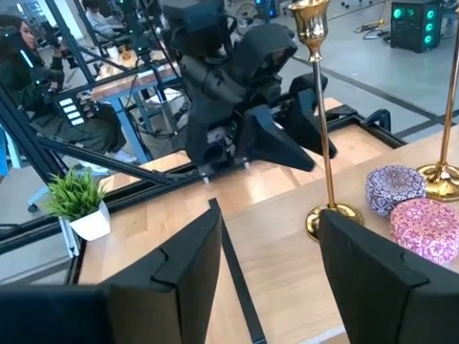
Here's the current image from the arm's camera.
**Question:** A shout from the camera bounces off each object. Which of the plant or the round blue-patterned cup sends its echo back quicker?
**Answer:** The round blue-patterned cup

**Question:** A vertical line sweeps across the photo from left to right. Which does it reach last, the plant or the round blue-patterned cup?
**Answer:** The round blue-patterned cup

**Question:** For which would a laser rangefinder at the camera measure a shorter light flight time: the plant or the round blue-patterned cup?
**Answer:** The round blue-patterned cup

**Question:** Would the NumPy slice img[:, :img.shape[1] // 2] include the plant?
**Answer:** Yes

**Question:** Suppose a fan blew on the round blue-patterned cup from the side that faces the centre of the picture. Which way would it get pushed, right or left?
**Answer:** Right

